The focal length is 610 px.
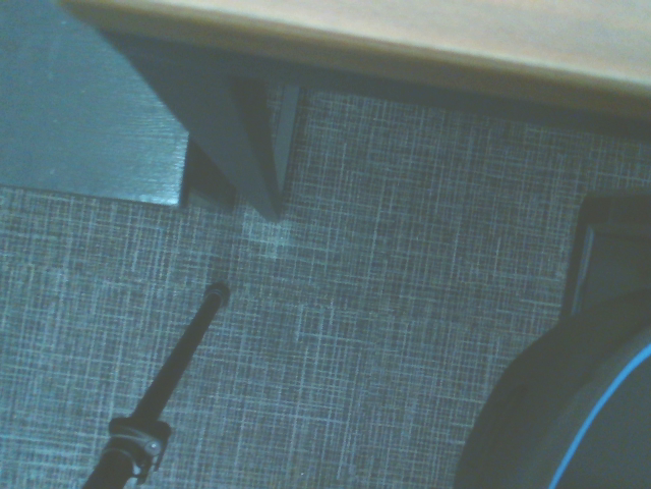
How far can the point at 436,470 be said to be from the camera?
0.838m

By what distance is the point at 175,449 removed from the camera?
32.10 inches

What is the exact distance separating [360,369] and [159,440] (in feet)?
1.377

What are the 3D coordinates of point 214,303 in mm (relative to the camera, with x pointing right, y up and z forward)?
(-136, -78, 745)

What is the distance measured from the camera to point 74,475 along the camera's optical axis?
812 millimetres

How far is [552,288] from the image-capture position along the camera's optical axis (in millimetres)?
846

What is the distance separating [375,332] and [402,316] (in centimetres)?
4.2

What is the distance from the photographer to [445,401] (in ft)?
2.743

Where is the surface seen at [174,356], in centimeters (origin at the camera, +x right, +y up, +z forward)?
(-14.3, -11.0, 58.3)

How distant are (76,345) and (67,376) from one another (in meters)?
0.041

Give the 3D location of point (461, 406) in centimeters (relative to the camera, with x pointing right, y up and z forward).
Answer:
(18.2, -22.7, 83.8)

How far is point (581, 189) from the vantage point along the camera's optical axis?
84.9 cm

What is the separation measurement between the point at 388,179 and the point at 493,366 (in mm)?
290

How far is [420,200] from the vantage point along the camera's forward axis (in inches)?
32.84

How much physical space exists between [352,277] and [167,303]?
246 millimetres

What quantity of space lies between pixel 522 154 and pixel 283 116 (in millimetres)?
328

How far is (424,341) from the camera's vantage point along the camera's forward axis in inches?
32.81

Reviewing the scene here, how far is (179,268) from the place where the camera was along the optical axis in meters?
0.813
